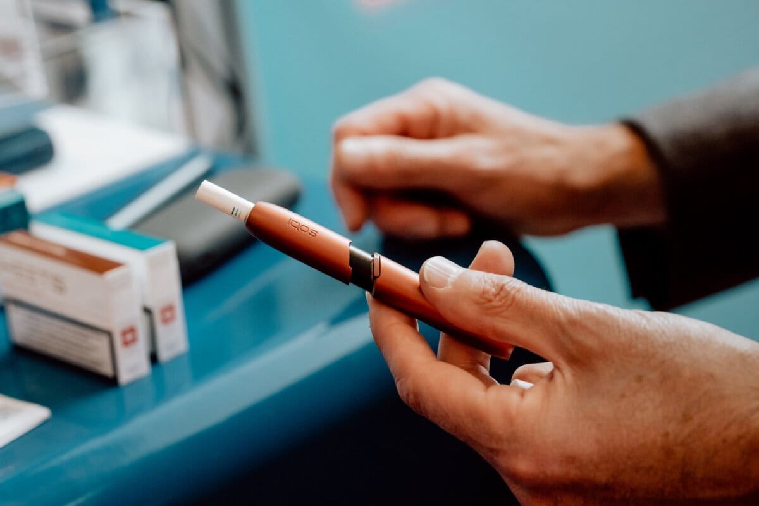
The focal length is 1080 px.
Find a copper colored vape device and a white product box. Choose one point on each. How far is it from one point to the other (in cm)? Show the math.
Copper colored vape device: at (341, 260), depth: about 36.0 cm
White product box: at (143, 265), depth: about 38.4 cm
Offset across the image: about 7.1 cm
Depth offset = 38.4 - 36.0 = 2.4 cm
Distance = sqrt(offset across the image^2 + depth offset^2) = sqrt(7.1^2 + 2.4^2) = 7.5 cm
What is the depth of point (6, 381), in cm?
38.6
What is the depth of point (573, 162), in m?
0.52
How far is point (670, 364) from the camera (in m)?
0.34
